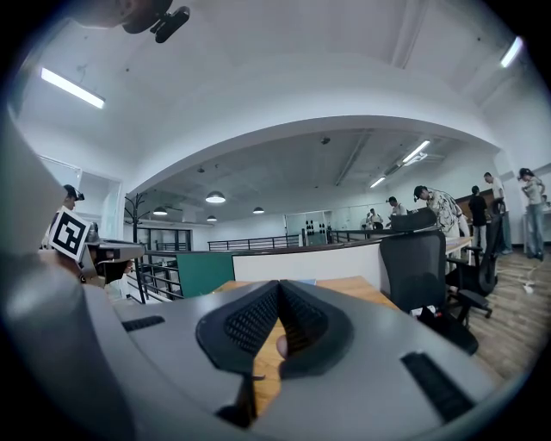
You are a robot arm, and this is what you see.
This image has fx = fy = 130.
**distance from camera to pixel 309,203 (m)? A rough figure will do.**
~5.1 m.

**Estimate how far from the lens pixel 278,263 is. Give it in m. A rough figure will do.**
~0.9 m.

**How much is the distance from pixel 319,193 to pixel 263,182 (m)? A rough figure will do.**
~2.3 m.

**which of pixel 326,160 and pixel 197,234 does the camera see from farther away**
Pixel 197,234.

